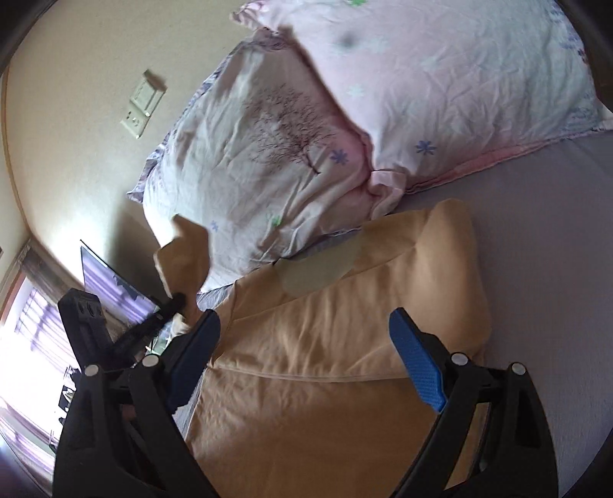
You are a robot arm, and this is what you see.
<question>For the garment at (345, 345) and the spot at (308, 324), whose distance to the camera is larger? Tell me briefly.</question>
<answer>The spot at (308, 324), by depth.</answer>
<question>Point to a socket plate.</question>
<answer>(144, 104)</answer>
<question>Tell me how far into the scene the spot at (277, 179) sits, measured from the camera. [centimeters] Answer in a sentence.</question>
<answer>It's about 33.3 cm away.</answer>
